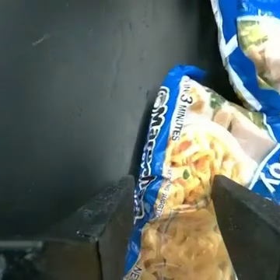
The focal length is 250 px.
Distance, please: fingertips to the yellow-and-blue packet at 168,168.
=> 8 mm.
